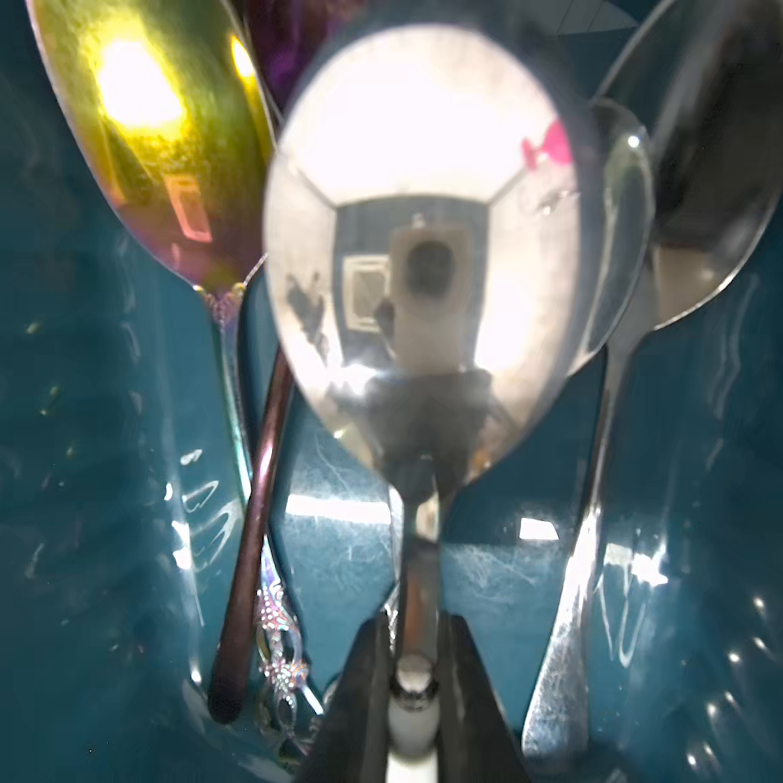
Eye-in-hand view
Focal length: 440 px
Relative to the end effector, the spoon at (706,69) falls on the right.
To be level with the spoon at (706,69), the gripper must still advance 0.02m.
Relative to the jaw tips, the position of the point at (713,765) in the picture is lower.
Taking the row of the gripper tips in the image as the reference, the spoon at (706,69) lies above it.
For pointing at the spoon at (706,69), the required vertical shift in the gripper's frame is up.
